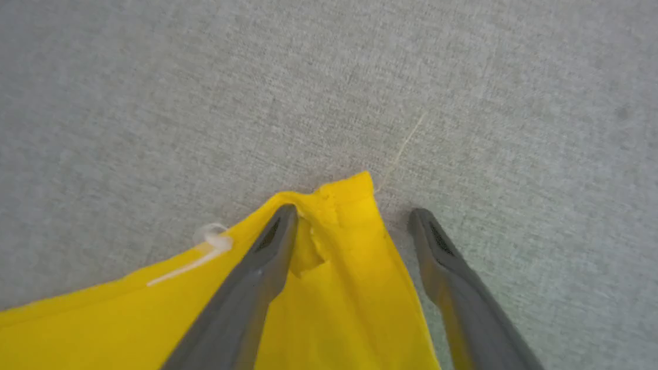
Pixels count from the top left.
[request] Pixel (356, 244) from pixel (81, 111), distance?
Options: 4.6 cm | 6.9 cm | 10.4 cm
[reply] 10.4 cm
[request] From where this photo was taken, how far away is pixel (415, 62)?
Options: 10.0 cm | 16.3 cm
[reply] 10.0 cm
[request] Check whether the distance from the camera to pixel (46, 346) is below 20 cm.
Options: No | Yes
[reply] Yes
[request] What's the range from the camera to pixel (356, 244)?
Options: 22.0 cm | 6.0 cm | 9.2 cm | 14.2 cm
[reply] 9.2 cm
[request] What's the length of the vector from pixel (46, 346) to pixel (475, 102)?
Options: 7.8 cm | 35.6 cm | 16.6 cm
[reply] 16.6 cm
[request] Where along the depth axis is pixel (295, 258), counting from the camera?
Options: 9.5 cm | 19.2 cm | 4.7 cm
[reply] 9.5 cm
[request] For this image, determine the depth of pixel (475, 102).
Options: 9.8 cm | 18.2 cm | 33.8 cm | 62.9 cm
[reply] 9.8 cm
